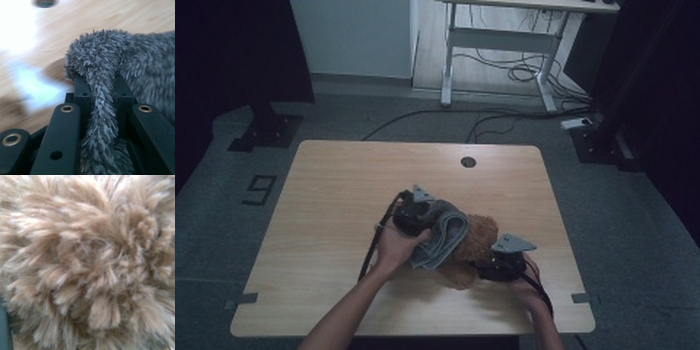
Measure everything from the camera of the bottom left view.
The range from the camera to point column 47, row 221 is 6cm.
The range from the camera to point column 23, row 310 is 6cm.
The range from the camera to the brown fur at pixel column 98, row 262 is 6cm.
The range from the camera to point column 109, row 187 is 6cm.
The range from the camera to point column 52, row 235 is 6cm.
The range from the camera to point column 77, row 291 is 6cm.
